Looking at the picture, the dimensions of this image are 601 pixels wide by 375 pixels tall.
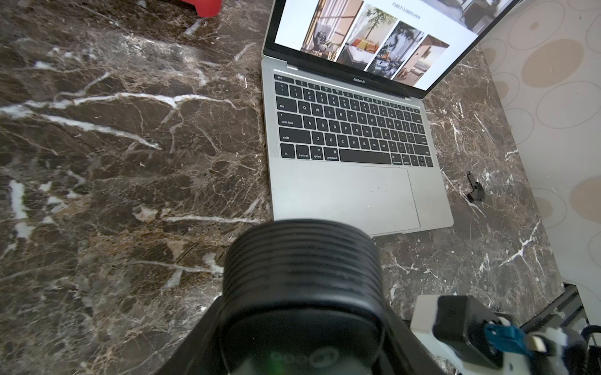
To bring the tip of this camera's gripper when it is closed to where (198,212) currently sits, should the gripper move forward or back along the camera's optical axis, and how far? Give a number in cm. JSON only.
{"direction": "forward", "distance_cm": 9.5}

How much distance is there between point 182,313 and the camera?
0.553 ft

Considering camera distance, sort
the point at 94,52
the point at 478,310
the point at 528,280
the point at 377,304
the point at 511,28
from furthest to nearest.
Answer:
1. the point at 511,28
2. the point at 528,280
3. the point at 94,52
4. the point at 478,310
5. the point at 377,304

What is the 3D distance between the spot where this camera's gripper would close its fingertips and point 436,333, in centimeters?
12.6

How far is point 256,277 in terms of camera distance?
6.1 cm

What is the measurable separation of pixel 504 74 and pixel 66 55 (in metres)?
0.95

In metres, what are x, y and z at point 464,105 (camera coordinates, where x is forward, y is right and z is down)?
(0.478, 0.379, -0.175)

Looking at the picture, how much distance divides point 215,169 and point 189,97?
74 mm

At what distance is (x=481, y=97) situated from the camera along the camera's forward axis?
0.53 meters

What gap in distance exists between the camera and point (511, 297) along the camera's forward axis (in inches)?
15.11

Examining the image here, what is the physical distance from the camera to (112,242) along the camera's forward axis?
16.0 cm

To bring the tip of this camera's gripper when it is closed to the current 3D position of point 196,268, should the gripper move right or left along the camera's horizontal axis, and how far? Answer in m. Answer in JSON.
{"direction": "left", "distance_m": 0.087}

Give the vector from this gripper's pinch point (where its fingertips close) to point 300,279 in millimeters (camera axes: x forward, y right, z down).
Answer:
(-37, 1, -27)

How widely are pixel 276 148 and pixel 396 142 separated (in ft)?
0.66

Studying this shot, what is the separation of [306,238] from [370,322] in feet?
0.10

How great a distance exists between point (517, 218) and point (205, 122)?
2.120 feet

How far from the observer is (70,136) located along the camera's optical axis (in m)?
0.16

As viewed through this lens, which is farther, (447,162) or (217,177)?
(447,162)

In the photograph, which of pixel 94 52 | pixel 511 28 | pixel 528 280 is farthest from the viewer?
pixel 511 28

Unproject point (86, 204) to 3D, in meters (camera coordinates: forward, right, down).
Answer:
(0.158, -0.160, 0.012)

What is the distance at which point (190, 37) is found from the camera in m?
0.23

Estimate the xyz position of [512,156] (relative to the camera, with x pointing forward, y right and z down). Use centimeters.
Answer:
(52.9, 54.2, -7.2)

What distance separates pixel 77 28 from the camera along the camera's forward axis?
182 mm

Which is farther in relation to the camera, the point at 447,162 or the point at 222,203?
the point at 447,162

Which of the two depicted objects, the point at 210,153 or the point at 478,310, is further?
the point at 210,153

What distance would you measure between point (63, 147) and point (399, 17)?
0.35 meters

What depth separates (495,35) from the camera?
64.2 cm
